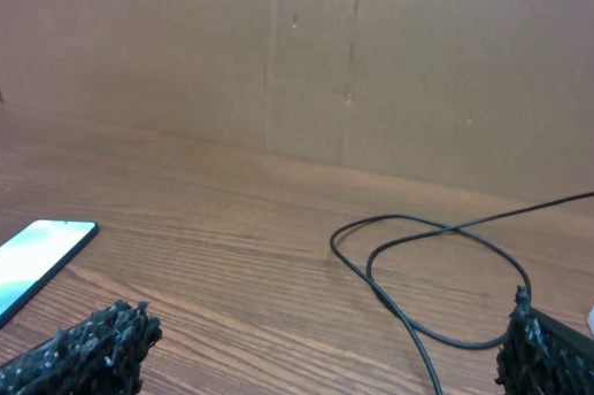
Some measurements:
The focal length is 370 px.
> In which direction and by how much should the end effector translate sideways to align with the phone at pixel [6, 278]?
30.1 cm to the left.
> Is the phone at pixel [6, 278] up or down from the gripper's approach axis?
Down.
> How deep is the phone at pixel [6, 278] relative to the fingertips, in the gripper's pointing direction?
Approx. 20.3 cm.
